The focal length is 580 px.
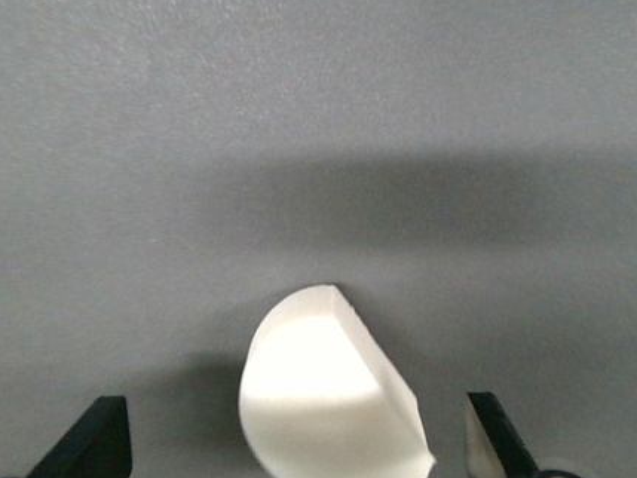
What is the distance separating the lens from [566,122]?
17.0cm

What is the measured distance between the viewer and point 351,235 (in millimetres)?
178

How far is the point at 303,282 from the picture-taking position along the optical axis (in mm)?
181

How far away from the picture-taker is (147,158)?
173mm

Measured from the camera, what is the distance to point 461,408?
0.190 meters

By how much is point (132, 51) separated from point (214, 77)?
0.081 ft

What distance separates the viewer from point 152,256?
179 mm

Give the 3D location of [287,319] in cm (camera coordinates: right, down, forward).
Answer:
(-0.9, 2.3, 16.6)

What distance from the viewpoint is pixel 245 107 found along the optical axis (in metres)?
0.170

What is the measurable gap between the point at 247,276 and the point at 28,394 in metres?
0.081

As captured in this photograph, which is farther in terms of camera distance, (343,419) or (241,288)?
(241,288)

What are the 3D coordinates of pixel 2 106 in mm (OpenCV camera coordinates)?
(-93, -39, 170)

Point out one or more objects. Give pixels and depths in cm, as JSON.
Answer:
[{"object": "bun", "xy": [328, 406], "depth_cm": 16.0}]

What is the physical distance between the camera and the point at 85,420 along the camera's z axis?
14.0cm

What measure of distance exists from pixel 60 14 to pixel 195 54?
0.132 feet

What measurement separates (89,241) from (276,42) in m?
0.083
